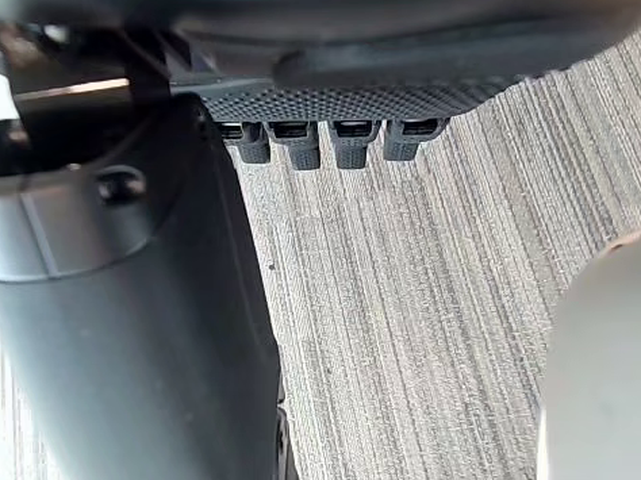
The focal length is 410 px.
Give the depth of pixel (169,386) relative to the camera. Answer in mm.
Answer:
around 56 mm
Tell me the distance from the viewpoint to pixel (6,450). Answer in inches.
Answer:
around 33.2 in
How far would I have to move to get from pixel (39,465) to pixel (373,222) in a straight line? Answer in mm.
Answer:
around 816 mm
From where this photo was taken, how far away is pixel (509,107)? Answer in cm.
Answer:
around 58.8 cm
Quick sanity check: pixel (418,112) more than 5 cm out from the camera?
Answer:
yes
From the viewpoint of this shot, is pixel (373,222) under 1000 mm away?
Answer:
yes
